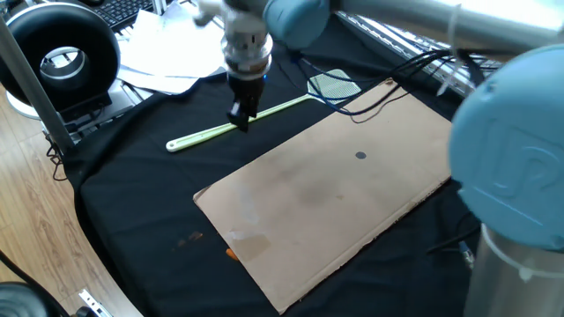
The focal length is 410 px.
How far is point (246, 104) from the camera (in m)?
0.792
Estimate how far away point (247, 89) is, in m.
0.748
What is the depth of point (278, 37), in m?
0.535
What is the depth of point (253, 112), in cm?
88.2
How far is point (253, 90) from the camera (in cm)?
75.3
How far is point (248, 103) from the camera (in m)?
0.797
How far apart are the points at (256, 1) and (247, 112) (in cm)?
29.4
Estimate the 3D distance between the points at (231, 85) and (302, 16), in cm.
27.5
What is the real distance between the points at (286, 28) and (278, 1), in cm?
3.7
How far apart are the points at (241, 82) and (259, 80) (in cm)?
3.4
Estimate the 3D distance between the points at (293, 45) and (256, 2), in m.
0.076
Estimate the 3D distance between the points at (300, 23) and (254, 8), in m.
0.075
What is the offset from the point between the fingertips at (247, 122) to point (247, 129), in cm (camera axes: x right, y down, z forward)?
0.2, 1.7, -2.5
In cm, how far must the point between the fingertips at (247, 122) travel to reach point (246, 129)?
3.1
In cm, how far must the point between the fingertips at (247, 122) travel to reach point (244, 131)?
3.3
